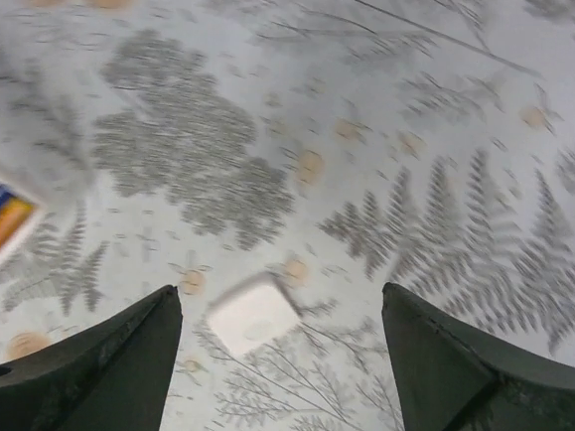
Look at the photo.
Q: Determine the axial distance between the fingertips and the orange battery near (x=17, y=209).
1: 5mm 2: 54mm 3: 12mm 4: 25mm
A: 2
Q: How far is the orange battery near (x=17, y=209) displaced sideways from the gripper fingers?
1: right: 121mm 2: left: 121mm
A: 2
